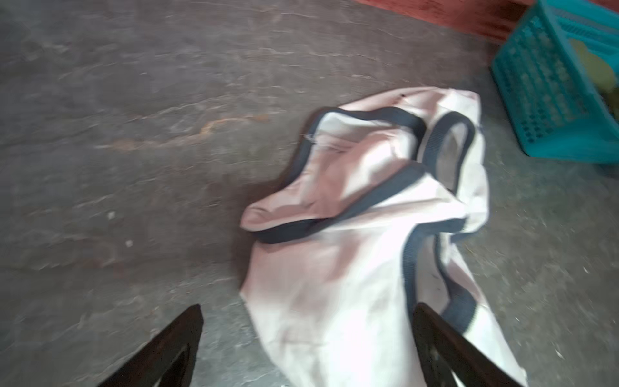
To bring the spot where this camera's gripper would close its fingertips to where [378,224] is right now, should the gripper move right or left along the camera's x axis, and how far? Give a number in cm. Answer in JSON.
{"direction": "right", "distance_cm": 5.9}

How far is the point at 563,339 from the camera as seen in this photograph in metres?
0.269

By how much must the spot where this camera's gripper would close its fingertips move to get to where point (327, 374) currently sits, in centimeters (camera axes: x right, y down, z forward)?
(1.5, 7.0, 6.1)

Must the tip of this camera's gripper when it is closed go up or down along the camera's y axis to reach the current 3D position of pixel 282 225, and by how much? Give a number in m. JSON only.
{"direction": "up", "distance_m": 0.024}

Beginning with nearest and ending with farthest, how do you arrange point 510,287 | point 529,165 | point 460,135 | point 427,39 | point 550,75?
point 460,135
point 510,287
point 550,75
point 529,165
point 427,39

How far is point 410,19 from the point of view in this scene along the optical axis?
408 mm

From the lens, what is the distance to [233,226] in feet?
0.701

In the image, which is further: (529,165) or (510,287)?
(529,165)

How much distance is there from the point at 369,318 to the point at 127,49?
35.7 cm

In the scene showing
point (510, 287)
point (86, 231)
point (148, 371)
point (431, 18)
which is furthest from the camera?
point (431, 18)

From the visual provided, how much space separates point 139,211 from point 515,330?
0.424 meters

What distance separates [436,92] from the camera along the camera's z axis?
0.238 meters

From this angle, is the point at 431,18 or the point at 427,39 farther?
the point at 431,18

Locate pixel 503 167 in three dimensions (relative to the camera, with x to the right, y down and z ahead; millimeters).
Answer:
(310, -36, 342)

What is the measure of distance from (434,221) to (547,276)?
26.6 centimetres

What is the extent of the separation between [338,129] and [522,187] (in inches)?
12.13

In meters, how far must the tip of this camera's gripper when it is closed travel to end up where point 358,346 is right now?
0.095

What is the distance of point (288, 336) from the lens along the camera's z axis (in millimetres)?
166

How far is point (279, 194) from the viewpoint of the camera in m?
0.210

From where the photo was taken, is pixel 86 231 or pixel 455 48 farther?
pixel 455 48

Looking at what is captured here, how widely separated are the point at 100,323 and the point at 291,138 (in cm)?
22.9

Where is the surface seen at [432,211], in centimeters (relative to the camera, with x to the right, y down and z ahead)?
(9.9, 1.4, 17.2)

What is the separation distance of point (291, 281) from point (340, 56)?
1.012 ft

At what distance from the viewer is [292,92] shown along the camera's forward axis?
0.934 feet

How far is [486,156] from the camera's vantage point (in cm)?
34.0

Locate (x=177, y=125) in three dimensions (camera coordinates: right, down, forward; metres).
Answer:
(-0.138, -0.066, 0.232)

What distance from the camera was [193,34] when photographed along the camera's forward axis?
0.274 m
